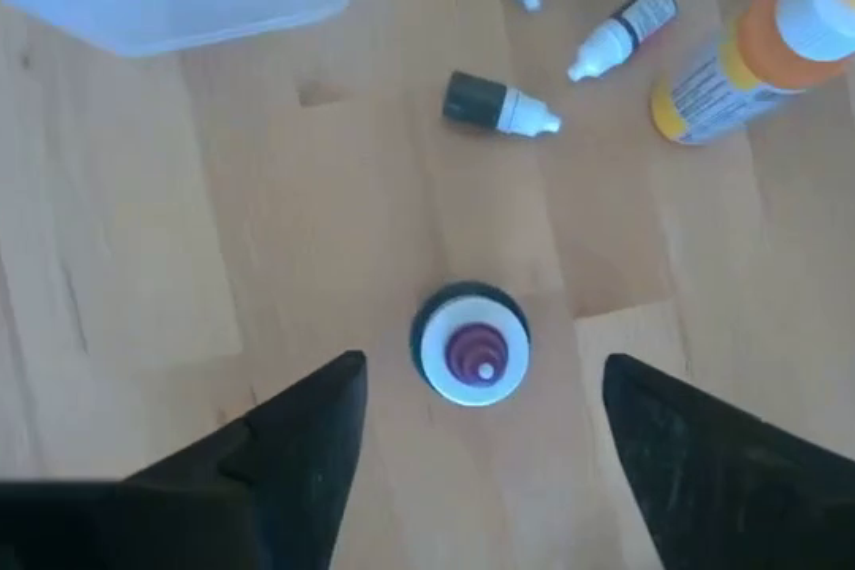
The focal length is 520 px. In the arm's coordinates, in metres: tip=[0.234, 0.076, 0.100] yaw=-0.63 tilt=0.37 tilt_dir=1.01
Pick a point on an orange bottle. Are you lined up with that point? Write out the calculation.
Orange bottle: at (784, 48)
Where the gripper would land: (474, 333)
Offset right in the picture ≈ 0.084 m
Offset up in the picture ≈ 0.086 m
Picture right, in the arm's axes = (cos(yaw), sin(yaw)) = (cos(-0.63), sin(-0.63)) = (0.808, -0.589)
Picture up, in the arm's axes = (-sin(yaw), cos(yaw)) = (0.589, 0.808)
Move = offset right * picture right + offset up * picture up = 0.084 * (0.808, -0.589) + 0.086 * (0.589, 0.808) = (0.119, 0.020) m
New position = tip + move = (0.234, 0.076) + (0.119, 0.020) = (0.353, 0.096) m
Length of the move = sqrt(0.119^2 + 0.020^2) = 0.121 m
Lined up (within 0.02 m)? 0.121 >= 0.02, so no
